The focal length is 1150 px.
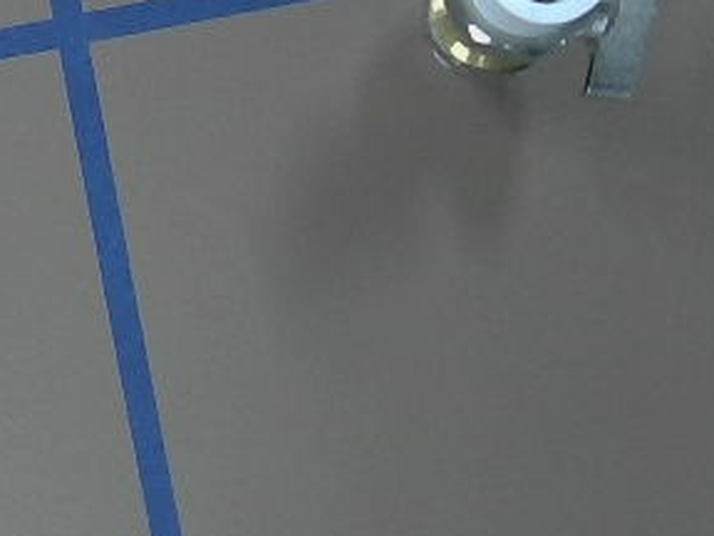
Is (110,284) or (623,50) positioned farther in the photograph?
(110,284)

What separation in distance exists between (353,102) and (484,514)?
0.141 metres

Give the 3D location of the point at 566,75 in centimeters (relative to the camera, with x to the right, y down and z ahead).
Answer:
(6.7, -6.2, 37.9)

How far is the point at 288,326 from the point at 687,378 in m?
0.130

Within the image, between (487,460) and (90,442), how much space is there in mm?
130

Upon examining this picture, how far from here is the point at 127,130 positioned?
14.47 inches

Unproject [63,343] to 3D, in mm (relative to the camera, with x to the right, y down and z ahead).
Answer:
(-96, 25, 369)

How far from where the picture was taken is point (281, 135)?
37.2 cm

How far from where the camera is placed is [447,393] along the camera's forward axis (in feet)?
1.250

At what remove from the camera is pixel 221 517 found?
14.83 inches

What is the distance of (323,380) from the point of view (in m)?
0.377

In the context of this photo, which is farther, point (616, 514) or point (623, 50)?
point (616, 514)

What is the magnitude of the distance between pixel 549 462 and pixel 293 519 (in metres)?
0.085

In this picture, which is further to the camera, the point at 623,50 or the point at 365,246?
the point at 365,246

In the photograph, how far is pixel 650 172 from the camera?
1.257 feet

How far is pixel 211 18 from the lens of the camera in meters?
0.368

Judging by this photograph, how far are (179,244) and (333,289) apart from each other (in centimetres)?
5.2

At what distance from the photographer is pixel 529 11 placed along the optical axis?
0.280m

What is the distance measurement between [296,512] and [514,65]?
0.519 ft

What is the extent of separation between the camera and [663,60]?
38.1 centimetres

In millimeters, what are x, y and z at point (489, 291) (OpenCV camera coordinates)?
(43, 8, 381)
